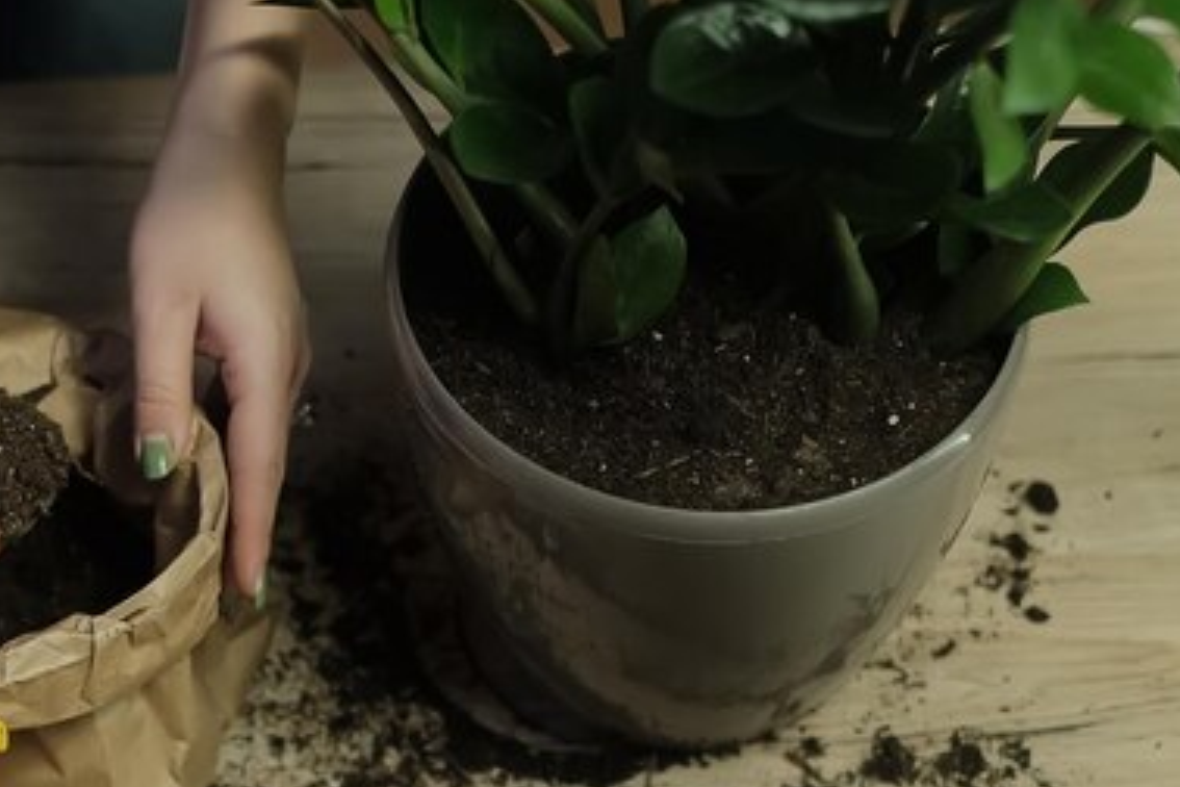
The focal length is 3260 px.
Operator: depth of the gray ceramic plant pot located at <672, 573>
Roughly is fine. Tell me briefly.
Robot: Roughly 1.2 m.
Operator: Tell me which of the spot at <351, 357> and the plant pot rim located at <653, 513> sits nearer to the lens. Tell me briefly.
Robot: The plant pot rim located at <653, 513> is nearer.
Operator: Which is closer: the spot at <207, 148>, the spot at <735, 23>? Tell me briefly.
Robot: Going with the spot at <735, 23>.
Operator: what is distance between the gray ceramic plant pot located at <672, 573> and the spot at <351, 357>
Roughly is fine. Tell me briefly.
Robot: Roughly 0.3 m.
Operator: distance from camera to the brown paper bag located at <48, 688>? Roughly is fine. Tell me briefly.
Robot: Depth: 1.2 m.
